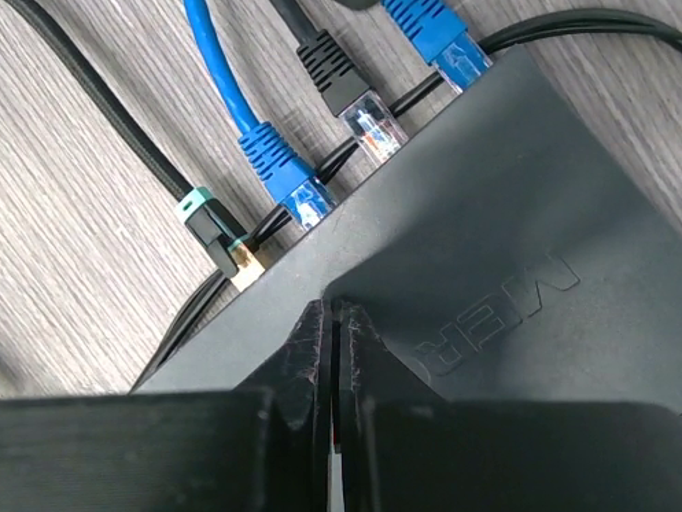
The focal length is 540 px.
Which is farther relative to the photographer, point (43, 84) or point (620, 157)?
point (43, 84)

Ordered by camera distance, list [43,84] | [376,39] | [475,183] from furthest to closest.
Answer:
[43,84] → [376,39] → [475,183]

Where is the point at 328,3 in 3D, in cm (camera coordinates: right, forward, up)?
(-0.4, 15.6, 7.4)

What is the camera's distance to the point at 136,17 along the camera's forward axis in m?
0.172

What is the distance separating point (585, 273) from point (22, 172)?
0.194m

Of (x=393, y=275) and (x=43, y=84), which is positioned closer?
(x=393, y=275)

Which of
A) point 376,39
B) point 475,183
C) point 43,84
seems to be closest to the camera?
point 475,183

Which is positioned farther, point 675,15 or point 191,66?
point 191,66

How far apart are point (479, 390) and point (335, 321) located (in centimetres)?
5.0

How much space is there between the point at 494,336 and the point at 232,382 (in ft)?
0.262

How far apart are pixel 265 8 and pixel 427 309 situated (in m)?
0.101

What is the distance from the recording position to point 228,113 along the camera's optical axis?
6.81 inches

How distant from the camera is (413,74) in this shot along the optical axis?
0.156 metres

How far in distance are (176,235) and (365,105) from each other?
0.281 ft

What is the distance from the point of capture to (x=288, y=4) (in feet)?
0.484

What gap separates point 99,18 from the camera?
0.175 m

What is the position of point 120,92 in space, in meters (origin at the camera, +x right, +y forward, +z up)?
(-0.074, 0.180, 0.055)

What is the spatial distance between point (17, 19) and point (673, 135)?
8.28 inches

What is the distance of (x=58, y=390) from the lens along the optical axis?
0.738ft

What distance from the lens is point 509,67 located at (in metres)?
0.126

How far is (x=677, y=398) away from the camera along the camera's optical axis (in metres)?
0.135

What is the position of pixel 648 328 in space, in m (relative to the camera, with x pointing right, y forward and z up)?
(0.077, 0.133, -0.018)

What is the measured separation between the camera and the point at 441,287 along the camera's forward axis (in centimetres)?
14.4
